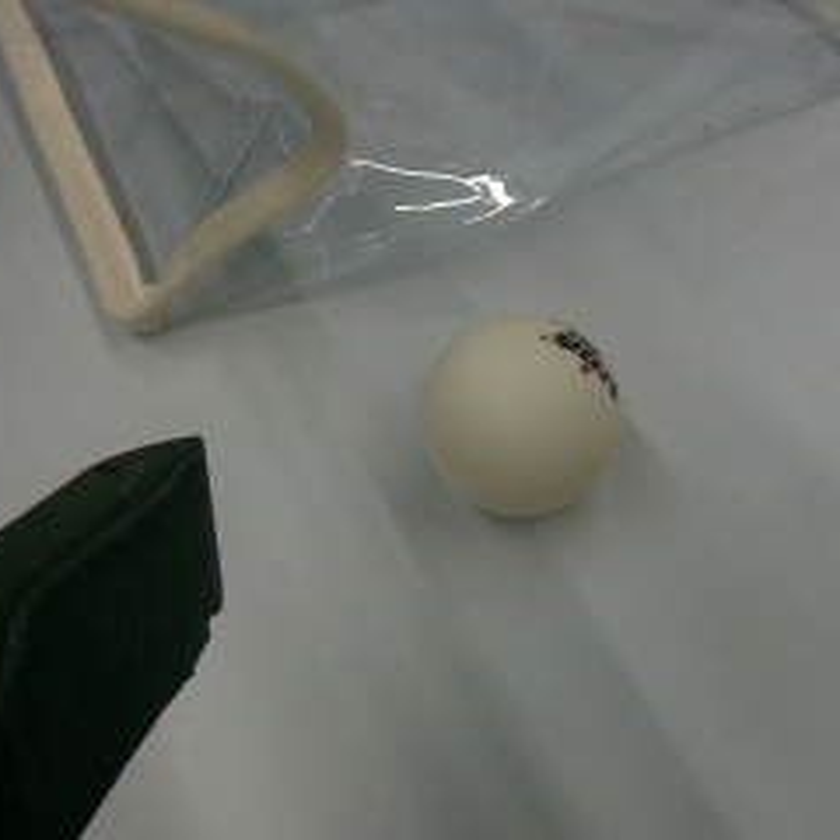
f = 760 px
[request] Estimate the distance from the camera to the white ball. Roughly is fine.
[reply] 0.13 m
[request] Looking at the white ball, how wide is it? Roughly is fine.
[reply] 0.04 m
